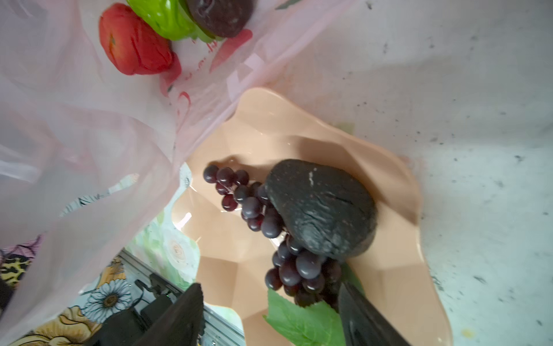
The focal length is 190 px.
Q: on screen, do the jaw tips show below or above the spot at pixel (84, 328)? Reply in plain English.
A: The jaw tips appear above the spot at pixel (84, 328) in the photo.
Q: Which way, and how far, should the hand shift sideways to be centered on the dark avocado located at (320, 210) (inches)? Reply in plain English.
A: Centering the tool tip on the dark avocado located at (320, 210) calls for a sideways translation of 1.2 in to the right.
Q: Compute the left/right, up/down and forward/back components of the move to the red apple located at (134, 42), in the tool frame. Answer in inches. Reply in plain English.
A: The TCP reaches the red apple located at (134, 42) after a tool-frame translation of 6.0 in to the left, 4.8 in up and 8.1 in forward.
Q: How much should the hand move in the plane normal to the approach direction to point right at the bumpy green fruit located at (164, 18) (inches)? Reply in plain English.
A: To center the bumpy green fruit located at (164, 18) on the tool axis, the gripper moves 4.0 in to the left and 5.4 in up.
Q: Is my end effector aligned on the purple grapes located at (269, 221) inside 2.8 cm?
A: Yep
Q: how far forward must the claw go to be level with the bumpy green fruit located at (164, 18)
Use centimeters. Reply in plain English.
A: Moving straight along its axis, the tool tip reaches the level of the bumpy green fruit located at (164, 18) after 17.7 cm.
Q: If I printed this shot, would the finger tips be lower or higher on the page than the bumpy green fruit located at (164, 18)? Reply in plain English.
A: In the shot, the finger tips appear lower than the bumpy green fruit located at (164, 18).
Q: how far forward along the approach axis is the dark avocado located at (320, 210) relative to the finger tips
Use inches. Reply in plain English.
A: The along-axis distance from the fingertips to the dark avocado located at (320, 210) works out to 1.3 in.
